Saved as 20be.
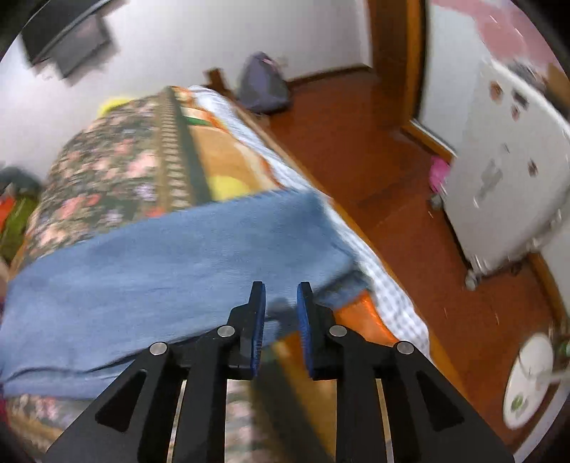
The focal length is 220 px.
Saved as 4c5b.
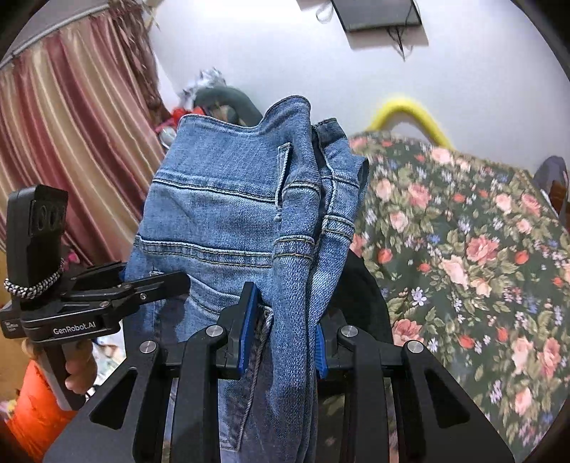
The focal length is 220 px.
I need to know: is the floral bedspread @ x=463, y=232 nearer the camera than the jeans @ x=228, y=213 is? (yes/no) no
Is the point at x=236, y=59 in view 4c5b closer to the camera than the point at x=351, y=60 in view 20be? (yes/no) yes
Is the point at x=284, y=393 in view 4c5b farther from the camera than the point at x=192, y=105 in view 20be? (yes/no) no
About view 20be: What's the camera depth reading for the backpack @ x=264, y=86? 1188 mm
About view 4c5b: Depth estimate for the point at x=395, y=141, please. 427 mm
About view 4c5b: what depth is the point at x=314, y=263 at 97 mm
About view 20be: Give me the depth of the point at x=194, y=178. 261 mm
